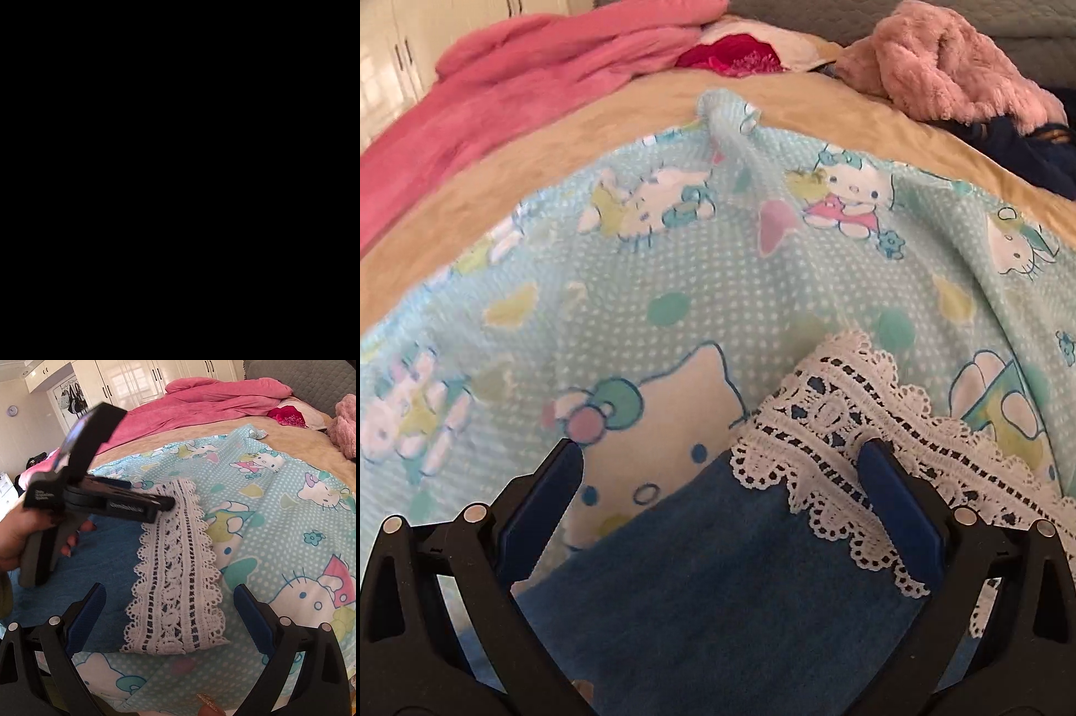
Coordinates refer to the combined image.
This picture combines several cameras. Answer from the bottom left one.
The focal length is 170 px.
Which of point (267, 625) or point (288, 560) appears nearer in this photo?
point (267, 625)

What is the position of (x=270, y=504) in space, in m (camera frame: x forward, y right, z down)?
(0.162, 0.103, -0.037)

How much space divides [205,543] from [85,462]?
0.12m

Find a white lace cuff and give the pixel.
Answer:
[176,580]

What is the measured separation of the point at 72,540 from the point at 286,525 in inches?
8.99

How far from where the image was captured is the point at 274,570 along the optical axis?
4.52 inches

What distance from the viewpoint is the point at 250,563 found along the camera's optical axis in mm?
123

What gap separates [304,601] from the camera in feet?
0.30

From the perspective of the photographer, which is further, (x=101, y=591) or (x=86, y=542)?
(x=86, y=542)

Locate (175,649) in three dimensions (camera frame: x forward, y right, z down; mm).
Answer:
(83, 0, 65)

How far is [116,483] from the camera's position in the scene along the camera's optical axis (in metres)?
0.24

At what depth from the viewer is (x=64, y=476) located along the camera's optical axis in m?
0.11

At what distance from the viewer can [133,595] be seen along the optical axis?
0.12 m

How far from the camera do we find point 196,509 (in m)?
0.17

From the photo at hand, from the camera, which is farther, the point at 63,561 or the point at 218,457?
the point at 218,457

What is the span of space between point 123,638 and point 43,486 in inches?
5.15

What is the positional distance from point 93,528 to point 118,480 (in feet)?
0.30

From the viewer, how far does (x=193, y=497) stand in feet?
0.60

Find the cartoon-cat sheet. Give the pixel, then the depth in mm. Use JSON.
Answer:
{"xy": [295, 529], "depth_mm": 136}
